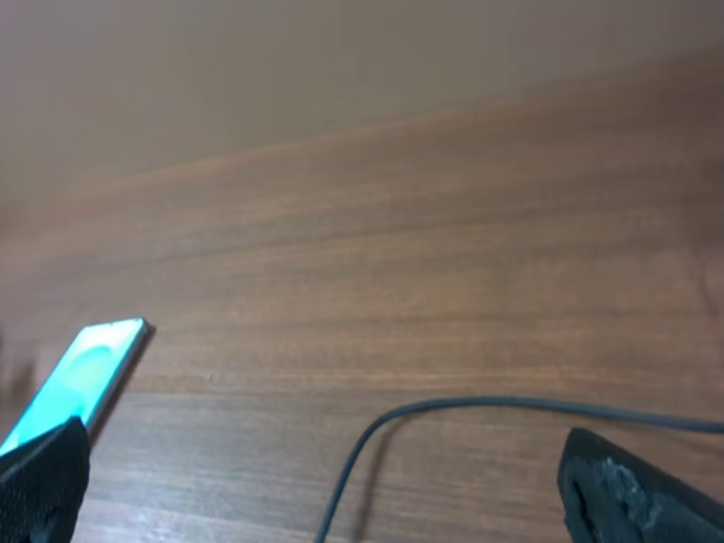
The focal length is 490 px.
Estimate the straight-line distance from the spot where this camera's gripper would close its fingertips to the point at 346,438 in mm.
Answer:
174

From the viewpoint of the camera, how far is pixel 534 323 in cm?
28.9

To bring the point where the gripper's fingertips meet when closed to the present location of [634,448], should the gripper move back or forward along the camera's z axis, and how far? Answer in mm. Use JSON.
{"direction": "forward", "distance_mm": 126}

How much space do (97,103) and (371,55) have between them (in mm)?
372

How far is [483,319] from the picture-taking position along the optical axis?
11.86 inches

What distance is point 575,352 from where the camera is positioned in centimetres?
26.6

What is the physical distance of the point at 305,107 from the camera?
23.00 inches

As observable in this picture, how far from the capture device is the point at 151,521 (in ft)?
0.82

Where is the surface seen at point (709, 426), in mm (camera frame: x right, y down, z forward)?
(149, 67, 220)

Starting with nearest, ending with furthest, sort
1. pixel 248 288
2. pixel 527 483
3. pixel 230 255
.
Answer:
pixel 527 483
pixel 248 288
pixel 230 255

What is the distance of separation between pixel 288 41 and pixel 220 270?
0.28 meters

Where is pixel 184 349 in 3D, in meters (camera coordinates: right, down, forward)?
(-0.130, 0.057, 0.351)

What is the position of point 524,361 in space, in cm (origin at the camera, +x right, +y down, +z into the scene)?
(8.7, 4.8, 27.0)

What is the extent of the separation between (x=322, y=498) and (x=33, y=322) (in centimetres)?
36.2

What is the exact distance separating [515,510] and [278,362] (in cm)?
16.4

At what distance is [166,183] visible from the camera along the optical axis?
2.036 feet

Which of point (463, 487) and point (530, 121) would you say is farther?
point (530, 121)

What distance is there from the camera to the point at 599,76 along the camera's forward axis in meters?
0.51

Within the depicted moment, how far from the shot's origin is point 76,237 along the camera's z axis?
56.9 centimetres

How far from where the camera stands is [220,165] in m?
0.61

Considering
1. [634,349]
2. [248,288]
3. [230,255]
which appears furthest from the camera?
[230,255]

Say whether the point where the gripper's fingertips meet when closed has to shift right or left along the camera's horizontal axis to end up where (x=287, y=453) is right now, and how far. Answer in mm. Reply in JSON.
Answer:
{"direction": "left", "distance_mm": 33}

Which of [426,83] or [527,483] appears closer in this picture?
[527,483]

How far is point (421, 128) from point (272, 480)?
0.40 metres

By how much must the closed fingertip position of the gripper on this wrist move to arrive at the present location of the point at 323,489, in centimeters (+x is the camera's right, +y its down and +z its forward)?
(-1.2, 7.3, 14.7)

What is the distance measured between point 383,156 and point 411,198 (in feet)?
0.33
